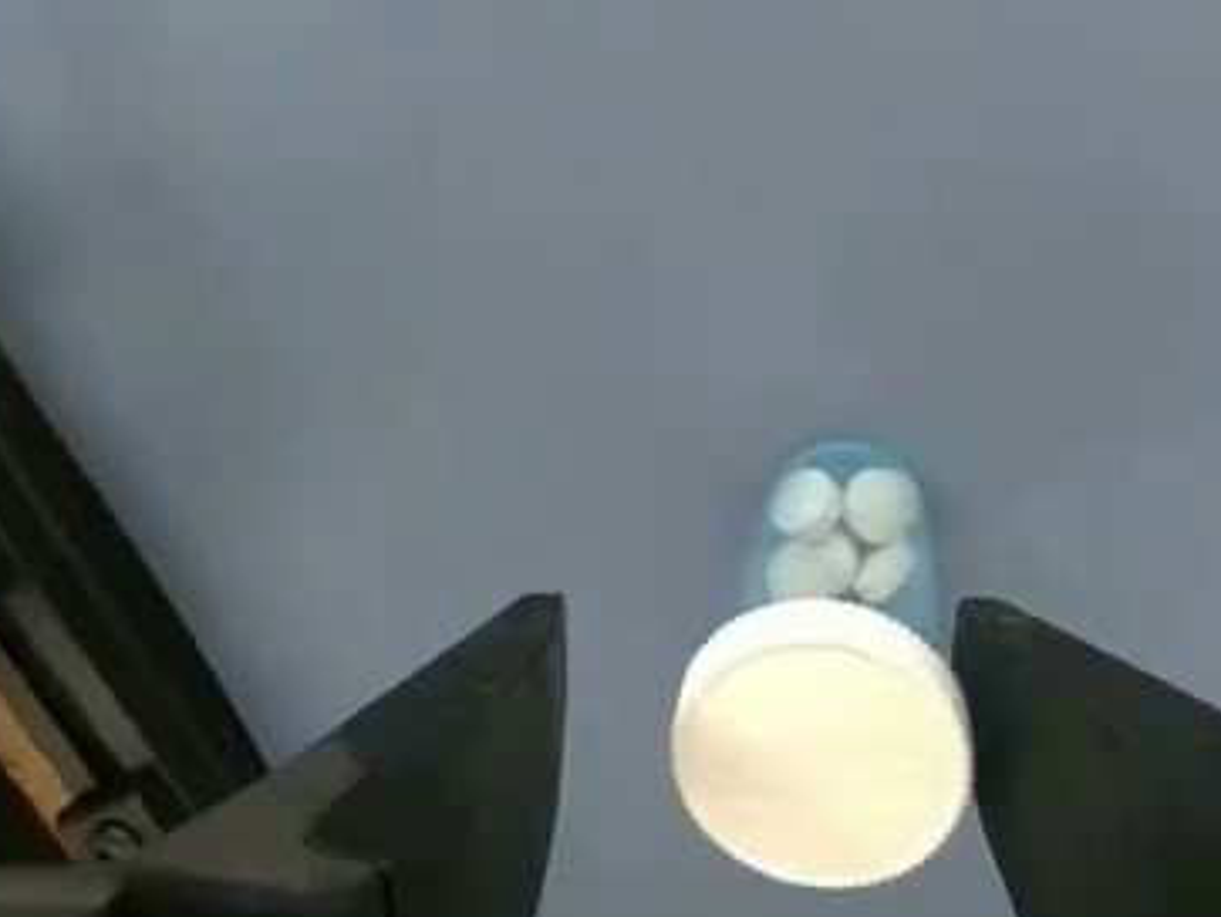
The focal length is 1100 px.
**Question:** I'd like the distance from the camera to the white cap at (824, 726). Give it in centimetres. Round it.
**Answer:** Maybe 9 centimetres.

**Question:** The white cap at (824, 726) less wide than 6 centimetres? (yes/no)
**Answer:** Yes.

